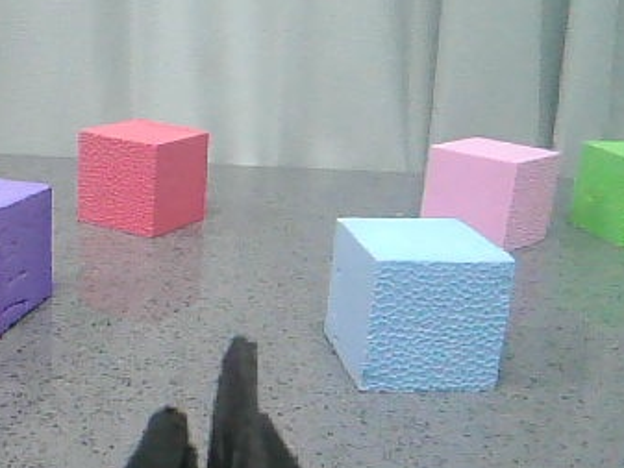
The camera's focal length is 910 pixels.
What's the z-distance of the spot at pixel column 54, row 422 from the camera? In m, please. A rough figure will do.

0.33m

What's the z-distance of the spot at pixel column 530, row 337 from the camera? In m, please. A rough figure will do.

0.46m

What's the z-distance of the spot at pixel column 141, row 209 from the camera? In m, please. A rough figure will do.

0.56m

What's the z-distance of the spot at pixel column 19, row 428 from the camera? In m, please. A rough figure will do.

0.33m

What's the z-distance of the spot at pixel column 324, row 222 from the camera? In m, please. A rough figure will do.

0.63m

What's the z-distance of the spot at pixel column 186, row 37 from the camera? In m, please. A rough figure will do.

0.76m

